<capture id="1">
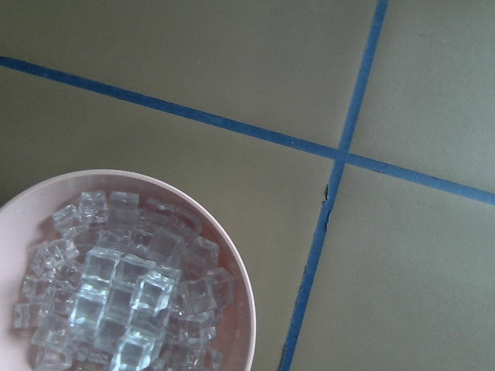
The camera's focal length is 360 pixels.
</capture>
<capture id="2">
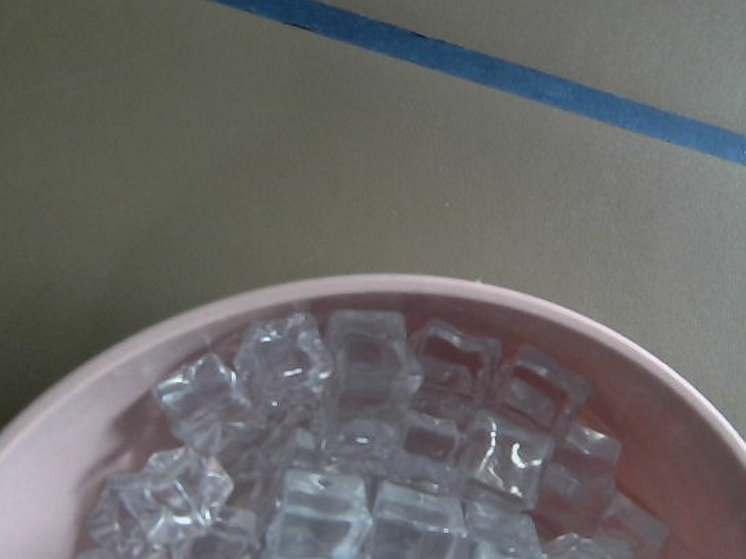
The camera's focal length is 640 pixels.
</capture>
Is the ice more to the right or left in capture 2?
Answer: Right.
